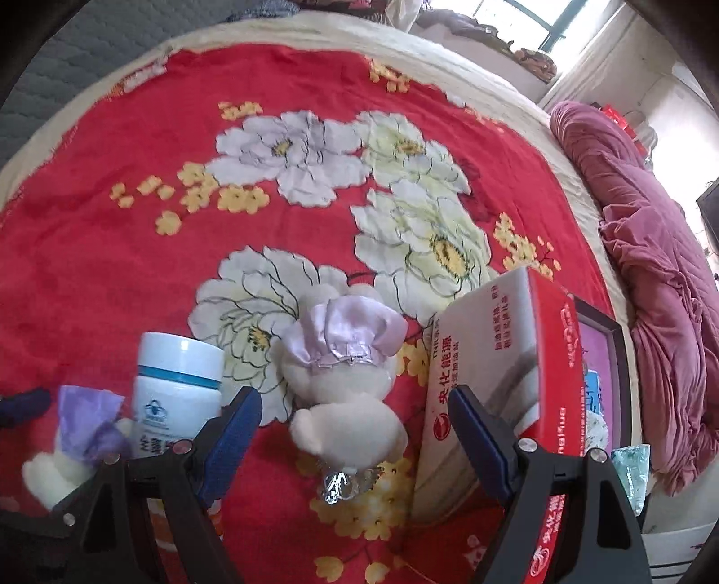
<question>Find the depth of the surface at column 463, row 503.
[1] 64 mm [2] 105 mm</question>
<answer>2</answer>
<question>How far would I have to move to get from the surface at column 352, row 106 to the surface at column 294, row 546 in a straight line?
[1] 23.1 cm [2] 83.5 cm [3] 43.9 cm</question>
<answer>3</answer>
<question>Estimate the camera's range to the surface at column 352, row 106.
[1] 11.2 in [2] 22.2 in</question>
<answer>1</answer>
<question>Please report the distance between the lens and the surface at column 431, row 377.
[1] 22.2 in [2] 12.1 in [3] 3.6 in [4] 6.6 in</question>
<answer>4</answer>
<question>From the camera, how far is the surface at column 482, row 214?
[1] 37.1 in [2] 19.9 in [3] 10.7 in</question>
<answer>3</answer>
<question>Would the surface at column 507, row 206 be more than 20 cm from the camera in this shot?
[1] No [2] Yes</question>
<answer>2</answer>
